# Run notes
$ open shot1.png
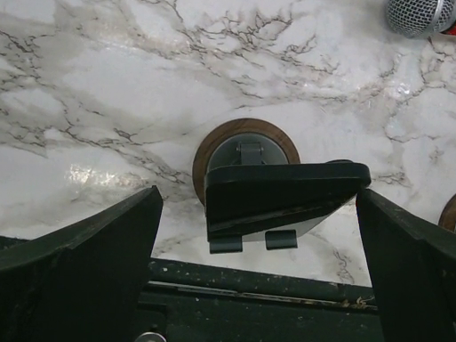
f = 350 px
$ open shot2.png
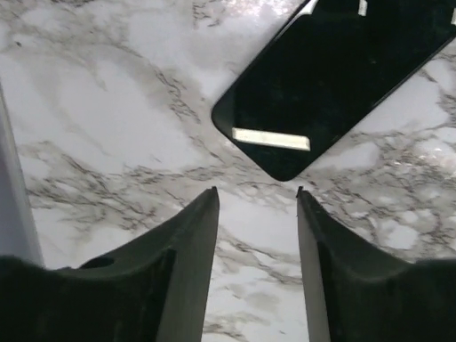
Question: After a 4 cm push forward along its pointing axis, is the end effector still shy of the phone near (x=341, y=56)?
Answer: yes

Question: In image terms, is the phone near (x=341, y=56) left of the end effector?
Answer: no

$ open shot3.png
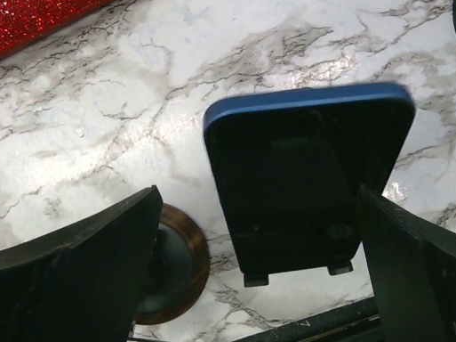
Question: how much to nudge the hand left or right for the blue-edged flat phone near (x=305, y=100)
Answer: right by 1.6 cm

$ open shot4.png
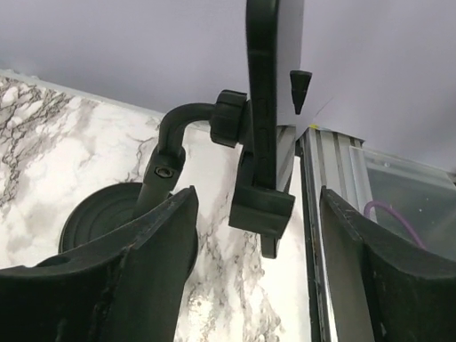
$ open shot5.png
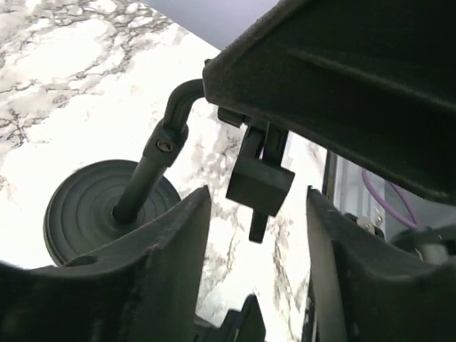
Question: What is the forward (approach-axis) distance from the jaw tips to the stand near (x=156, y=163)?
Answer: around 4.9 cm

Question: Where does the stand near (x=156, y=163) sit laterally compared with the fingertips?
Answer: left by 6.4 cm

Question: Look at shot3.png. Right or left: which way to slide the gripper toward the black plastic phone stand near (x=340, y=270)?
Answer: right

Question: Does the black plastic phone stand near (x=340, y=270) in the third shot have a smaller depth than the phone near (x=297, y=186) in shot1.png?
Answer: no

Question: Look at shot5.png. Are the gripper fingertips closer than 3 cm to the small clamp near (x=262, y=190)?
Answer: yes

